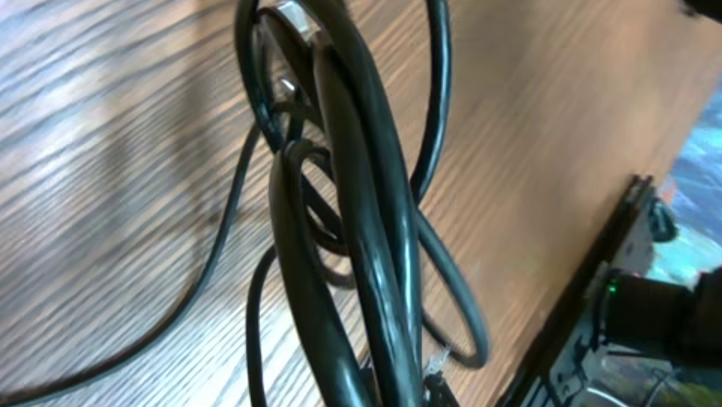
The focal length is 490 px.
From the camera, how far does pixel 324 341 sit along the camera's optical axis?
0.224ft

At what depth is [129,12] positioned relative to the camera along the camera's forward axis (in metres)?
0.20

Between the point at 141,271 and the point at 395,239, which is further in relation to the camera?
the point at 141,271

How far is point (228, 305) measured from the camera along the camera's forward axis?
0.23 metres

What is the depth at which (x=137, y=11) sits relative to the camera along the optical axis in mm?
196

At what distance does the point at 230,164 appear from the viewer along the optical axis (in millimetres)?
223

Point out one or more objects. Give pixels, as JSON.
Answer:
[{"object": "cables", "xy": [376, 238]}]

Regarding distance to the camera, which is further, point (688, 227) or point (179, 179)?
point (688, 227)

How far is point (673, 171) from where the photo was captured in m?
0.94

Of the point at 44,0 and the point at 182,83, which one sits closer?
the point at 44,0

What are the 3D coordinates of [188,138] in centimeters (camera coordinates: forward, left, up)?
(21.2, 7.1, 2.7)

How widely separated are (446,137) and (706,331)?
0.22 m

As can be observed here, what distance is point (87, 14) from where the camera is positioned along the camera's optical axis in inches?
7.35

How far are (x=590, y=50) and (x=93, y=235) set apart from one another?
0.39 m

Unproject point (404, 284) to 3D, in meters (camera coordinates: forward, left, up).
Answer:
(0.073, -0.007, -0.012)

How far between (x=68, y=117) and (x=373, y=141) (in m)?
0.15

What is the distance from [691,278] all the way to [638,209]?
0.78m

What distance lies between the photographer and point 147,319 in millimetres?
207
